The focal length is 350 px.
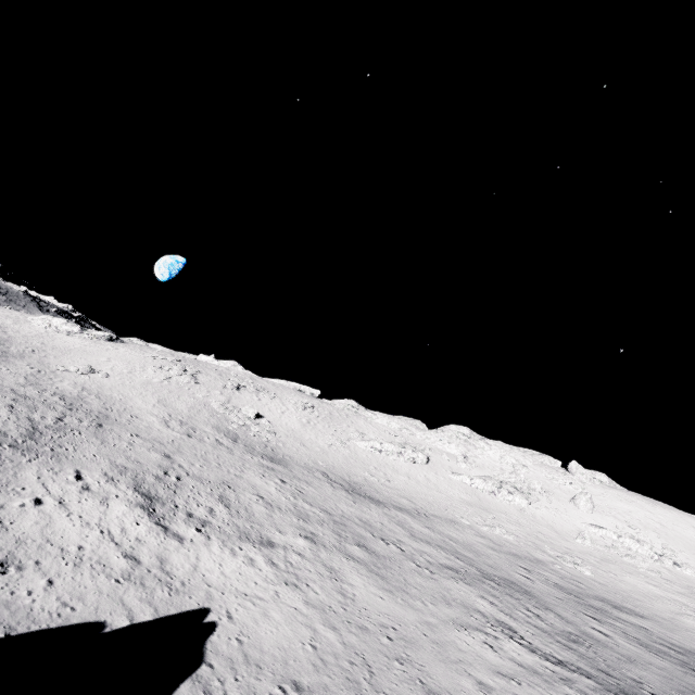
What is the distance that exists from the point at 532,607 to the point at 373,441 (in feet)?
118

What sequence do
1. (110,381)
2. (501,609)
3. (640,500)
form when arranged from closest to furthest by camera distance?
(501,609), (110,381), (640,500)

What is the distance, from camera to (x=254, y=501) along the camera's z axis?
25.7 metres

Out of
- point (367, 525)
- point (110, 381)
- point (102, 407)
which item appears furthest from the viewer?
point (110, 381)

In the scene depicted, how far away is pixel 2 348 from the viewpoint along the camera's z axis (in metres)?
41.8

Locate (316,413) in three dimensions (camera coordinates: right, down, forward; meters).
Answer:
(-5.57, 11.82, 62.50)

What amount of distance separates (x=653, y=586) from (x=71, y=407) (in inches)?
2384

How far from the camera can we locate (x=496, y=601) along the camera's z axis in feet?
70.6

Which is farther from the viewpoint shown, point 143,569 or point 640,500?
point 640,500

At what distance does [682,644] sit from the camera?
25672mm

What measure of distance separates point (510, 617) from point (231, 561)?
1599 centimetres

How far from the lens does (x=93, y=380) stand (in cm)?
4297

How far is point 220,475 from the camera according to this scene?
28328 mm

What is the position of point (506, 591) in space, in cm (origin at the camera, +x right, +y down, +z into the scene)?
(1092, 1674, 2386)

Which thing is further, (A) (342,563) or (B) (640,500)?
(B) (640,500)

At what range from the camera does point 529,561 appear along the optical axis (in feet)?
114

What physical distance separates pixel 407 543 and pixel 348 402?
163 ft

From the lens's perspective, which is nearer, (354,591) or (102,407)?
(354,591)

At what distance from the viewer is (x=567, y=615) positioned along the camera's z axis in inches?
912

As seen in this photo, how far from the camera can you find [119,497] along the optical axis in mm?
19844

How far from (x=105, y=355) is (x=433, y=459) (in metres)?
55.6

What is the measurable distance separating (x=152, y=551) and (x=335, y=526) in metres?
13.1

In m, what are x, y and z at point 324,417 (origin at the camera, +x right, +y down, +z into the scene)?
(-4.19, 12.57, 62.38)
